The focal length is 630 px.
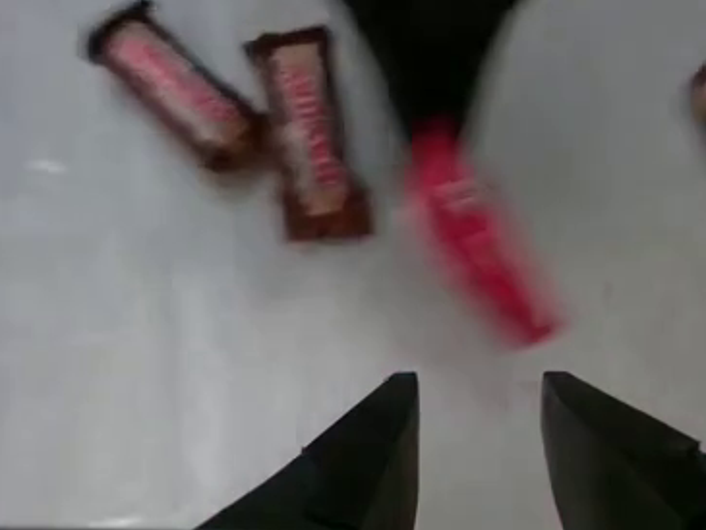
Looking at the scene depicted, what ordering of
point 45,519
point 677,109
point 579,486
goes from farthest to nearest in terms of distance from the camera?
point 677,109, point 45,519, point 579,486

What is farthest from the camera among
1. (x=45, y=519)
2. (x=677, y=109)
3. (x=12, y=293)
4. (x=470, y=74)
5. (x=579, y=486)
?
(x=677, y=109)

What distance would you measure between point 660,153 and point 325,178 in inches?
6.30

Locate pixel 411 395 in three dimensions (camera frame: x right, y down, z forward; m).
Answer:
(0.009, 0.020, 0.093)

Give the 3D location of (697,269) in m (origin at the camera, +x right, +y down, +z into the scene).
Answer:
(0.156, 0.002, 0.268)

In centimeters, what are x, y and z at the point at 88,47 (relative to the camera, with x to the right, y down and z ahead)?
(-11.2, -9.3, 28.8)

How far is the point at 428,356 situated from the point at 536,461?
6.1 cm

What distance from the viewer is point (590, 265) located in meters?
0.269

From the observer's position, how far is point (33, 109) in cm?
29.1

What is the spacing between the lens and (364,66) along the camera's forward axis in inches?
11.83

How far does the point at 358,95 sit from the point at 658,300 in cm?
16.5

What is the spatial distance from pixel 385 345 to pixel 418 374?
18 millimetres

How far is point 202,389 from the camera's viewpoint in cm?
25.2

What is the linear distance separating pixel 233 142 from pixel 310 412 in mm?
117

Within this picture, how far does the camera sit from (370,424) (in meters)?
0.082

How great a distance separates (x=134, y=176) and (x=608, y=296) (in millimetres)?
211

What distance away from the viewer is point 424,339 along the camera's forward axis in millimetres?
258

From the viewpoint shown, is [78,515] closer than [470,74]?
No

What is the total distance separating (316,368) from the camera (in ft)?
0.836

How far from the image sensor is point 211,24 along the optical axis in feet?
1.008

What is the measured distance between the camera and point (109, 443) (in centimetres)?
24.5

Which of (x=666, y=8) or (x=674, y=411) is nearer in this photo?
(x=674, y=411)
